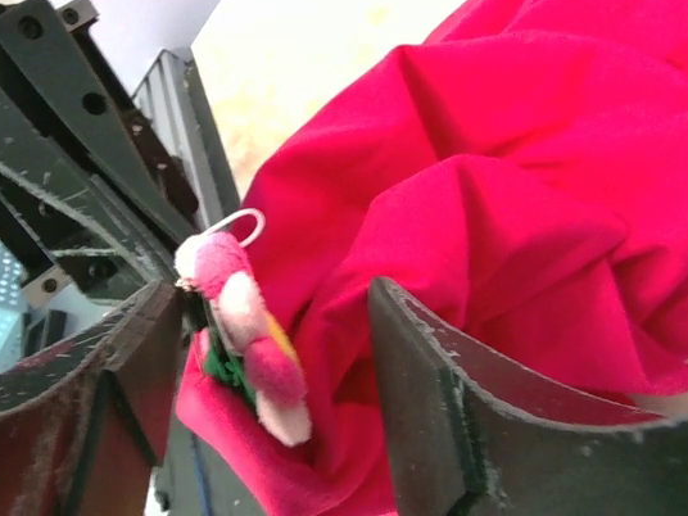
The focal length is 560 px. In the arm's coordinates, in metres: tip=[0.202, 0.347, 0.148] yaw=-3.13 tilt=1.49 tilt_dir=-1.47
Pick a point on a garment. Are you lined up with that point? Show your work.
Garment: at (564, 168)
Spot straight below the gripper: (271, 288)
Gap right in the picture ≈ 0.048 m
Gap up in the picture ≈ 0.071 m
Picture right, in the arm's axes = (cos(yaw), sin(yaw)) = (cos(-3.13), sin(-3.13)) = (-1.000, -0.012)
Picture up, in the arm's axes = (-sin(yaw), cos(yaw)) = (0.012, -1.000)
Move = gap right × picture right + gap up × picture up = 0.048 × (-1.000, -0.012) + 0.071 × (0.012, -1.000) = (-0.047, -0.072) m
New position = tip + move = (0.202, 0.347) + (-0.047, -0.072) = (0.155, 0.275) m
Length of the move = √((-0.047)² + (-0.072)²) = 0.086 m
Lined up (within 0.02 m)? 0.086 ≥ 0.02, so no
